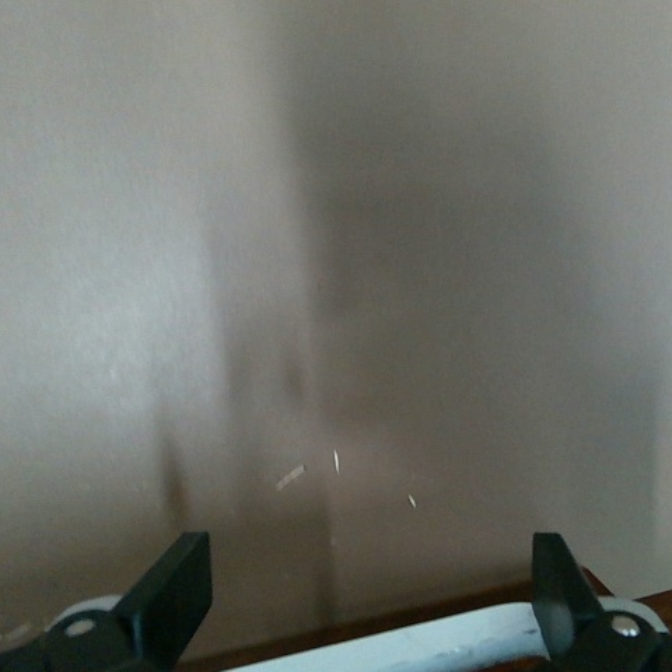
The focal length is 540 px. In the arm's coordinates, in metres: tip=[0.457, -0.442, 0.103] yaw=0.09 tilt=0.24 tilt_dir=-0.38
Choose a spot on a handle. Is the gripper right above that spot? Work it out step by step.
Handle: pixel (415, 647)
Where the gripper would land: (336, 426)
Offset right in the image ~ 0.011 m
Offset up in the image ~ -0.028 m
Image right, in the arm's axes = (cos(yaw), sin(yaw)) = (cos(0.09), sin(0.09)) = (0.996, 0.090)
Image up, in the arm's axes = (-sin(yaw), cos(yaw)) = (-0.090, 0.996)
Move = offset right * image right + offset up * image up = 0.011 * (0.996, 0.090) + (-0.028) * (-0.090, 0.996) = (0.013, -0.027) m
Goal = tip + move = (0.457, -0.442) + (0.013, -0.027) = (0.470, -0.469) m
Distance to move = sqrt(0.013**2 + (-0.027)**2) = 0.030 m
Lined up (within 0.02 m)? 0.030 >= 0.02, so no
